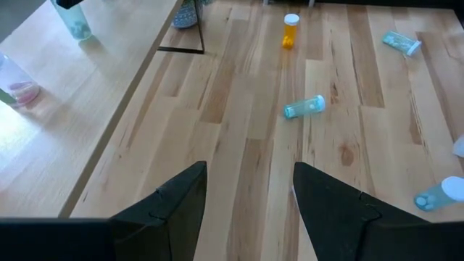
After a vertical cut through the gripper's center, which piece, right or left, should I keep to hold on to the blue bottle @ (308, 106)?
right
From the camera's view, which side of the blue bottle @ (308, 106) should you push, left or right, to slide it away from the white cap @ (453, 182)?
right
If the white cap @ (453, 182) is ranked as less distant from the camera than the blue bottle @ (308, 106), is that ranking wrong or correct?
correct
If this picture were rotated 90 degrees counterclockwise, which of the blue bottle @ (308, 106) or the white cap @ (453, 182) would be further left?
the blue bottle
